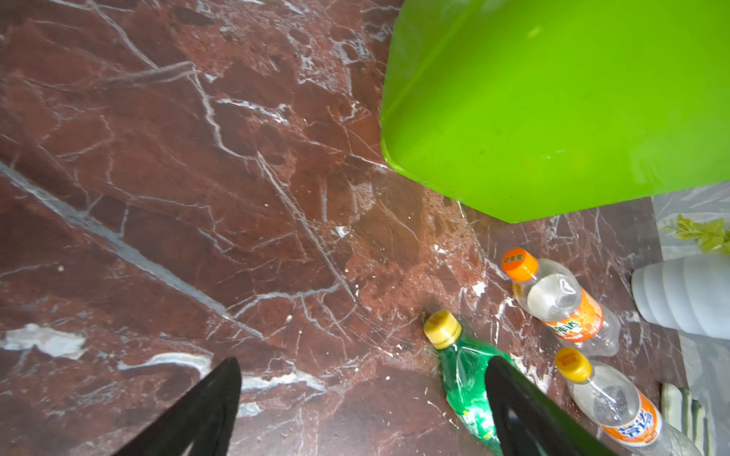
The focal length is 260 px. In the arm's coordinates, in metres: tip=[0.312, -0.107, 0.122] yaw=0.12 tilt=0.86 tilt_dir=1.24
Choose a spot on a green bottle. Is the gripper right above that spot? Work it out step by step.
Green bottle: pixel (465, 353)
Where the gripper would land: (291, 341)
Gap right in the image ~ 0.144 m
Gap up in the image ~ -0.014 m
Image right, in the arm's axes = (cos(yaw), sin(yaw)) = (cos(0.12), sin(0.12)) = (0.993, 0.120)
Image up, in the arm's axes = (-sin(yaw), cos(yaw)) = (-0.120, 0.993)
Move = gap right * image right + gap up * image up = 0.144 * (0.993, 0.120) + (-0.014) * (-0.120, 0.993) = (0.145, 0.003) m
Target = tip + move = (0.312, -0.107) + (0.145, 0.003) = (0.457, -0.104) m
Length of the move = sqrt(0.145**2 + 0.003**2) = 0.145 m
Lined up (within 0.02 m)? 0.145 >= 0.02, so no
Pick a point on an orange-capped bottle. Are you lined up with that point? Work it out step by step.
Orange-capped bottle: pixel (551, 295)
Where the gripper would land: (291, 341)
Gap right in the image ~ 0.252 m
Gap up in the image ~ 0.032 m
Image right, in the arm's axes = (cos(yaw), sin(yaw)) = (cos(0.12), sin(0.12)) = (0.993, 0.120)
Image up, in the arm's axes = (-sin(yaw), cos(yaw)) = (-0.120, 0.993)
Move = gap right * image right + gap up * image up = 0.252 * (0.993, 0.120) + 0.032 * (-0.120, 0.993) = (0.246, 0.062) m
Target = tip + move = (0.312, -0.107) + (0.246, 0.062) = (0.558, -0.045) m
Length of the move = sqrt(0.246**2 + 0.062**2) = 0.254 m
Lined up (within 0.02 m)? 0.254 >= 0.02, so no
